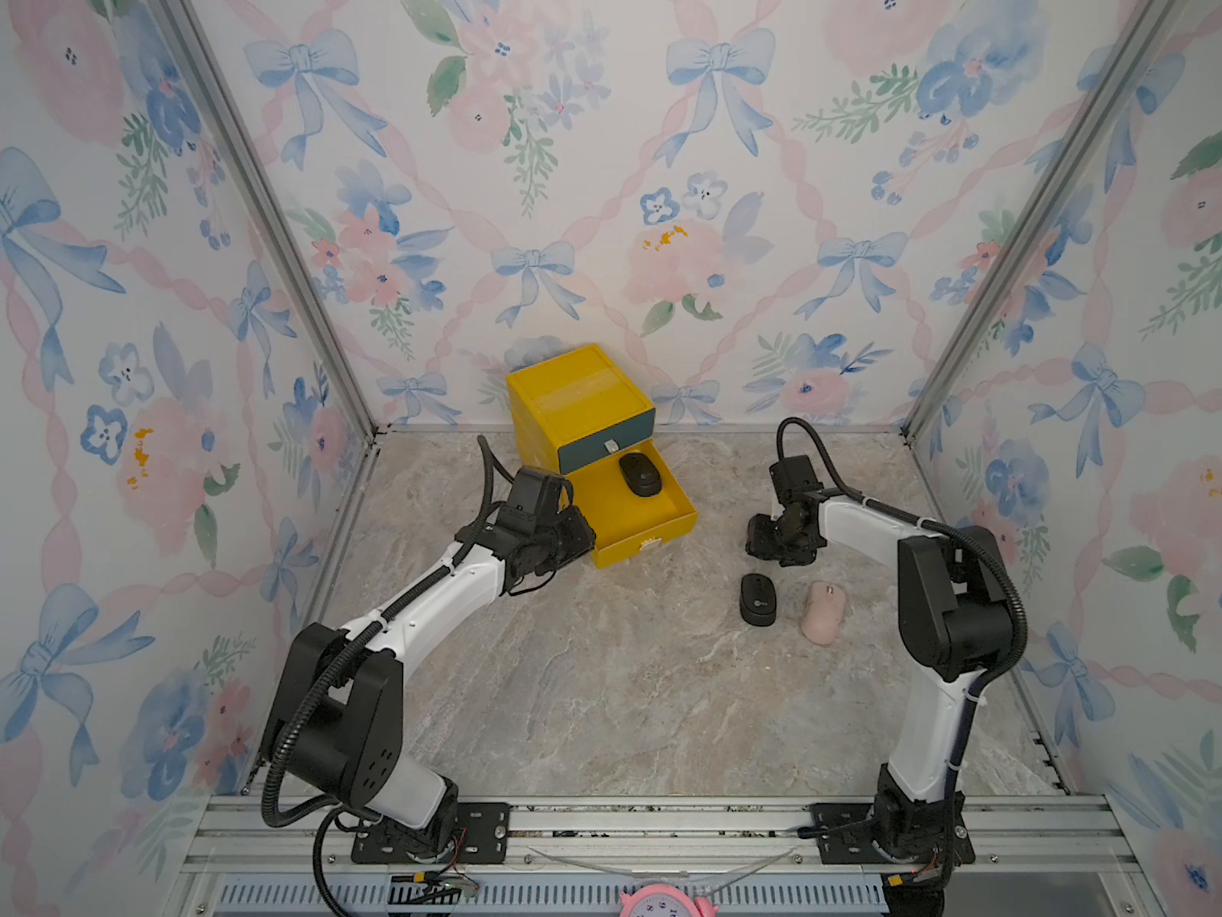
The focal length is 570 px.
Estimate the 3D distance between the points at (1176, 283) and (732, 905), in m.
0.936
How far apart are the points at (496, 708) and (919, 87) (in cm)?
107.5
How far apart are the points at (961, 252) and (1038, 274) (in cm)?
11.9
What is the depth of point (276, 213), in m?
0.891
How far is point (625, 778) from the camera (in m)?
0.807
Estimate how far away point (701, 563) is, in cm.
102.8
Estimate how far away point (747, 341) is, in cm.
110.7
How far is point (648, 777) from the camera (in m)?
0.808
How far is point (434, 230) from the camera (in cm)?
93.8
